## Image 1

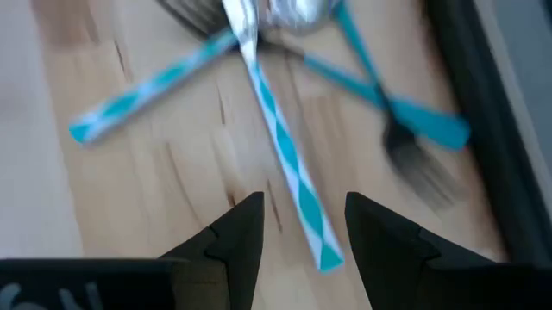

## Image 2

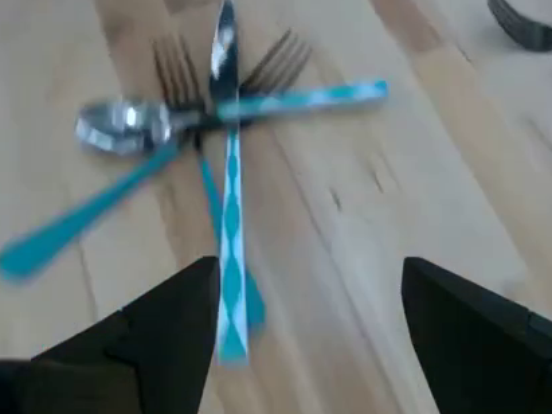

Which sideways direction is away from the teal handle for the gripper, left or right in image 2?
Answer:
right
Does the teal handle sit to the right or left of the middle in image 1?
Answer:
left
